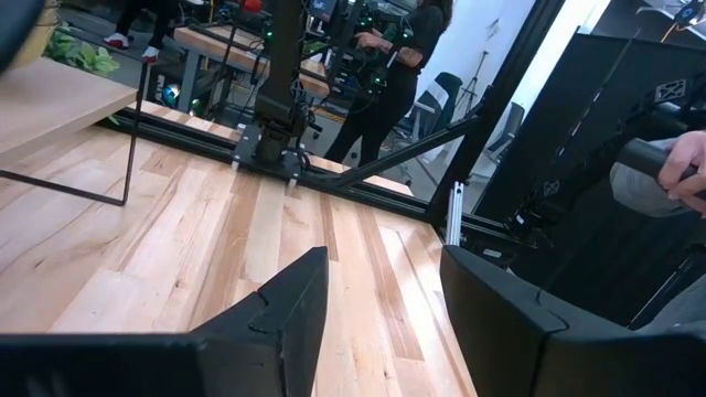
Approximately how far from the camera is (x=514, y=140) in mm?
2982

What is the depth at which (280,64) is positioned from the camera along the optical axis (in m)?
0.540

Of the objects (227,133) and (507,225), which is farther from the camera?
(507,225)

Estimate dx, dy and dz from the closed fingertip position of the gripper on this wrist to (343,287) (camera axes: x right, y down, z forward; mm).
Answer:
(-26, 93, 365)

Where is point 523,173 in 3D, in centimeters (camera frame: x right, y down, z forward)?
(132.1, -22.7, 279.8)

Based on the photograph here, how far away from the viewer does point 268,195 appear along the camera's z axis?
61.0cm

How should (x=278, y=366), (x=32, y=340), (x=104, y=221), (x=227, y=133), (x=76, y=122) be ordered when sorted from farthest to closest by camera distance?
(x=227, y=133) > (x=104, y=221) > (x=76, y=122) > (x=278, y=366) > (x=32, y=340)

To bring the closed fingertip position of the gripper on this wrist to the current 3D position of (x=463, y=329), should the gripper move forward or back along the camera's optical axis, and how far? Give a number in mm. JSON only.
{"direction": "back", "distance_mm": 19}

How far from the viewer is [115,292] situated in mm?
334

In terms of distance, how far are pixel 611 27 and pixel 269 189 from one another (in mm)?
4193

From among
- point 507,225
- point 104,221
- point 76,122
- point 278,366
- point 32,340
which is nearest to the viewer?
point 32,340

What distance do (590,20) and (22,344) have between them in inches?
173.92

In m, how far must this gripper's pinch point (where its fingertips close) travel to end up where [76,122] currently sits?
0.304

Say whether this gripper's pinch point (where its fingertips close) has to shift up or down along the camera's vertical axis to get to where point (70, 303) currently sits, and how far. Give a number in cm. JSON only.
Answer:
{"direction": "down", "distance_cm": 6.9}

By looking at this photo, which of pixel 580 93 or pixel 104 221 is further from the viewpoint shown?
pixel 580 93

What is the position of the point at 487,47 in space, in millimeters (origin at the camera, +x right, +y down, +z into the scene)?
(1342, -1577, 3621)

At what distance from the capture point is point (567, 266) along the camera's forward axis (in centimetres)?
236.7

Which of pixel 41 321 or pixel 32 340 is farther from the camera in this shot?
pixel 41 321

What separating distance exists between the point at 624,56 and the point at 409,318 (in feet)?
8.811

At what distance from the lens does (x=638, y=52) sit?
219.7 centimetres

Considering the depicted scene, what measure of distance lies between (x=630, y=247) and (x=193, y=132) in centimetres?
235.0

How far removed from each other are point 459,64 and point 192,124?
3.490 metres

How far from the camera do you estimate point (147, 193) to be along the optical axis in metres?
0.486

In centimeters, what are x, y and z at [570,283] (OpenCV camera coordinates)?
(140.7, 53.2, 231.4)

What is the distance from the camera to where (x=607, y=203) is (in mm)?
2198

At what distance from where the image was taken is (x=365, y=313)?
447 mm

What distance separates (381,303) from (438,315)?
90 millimetres
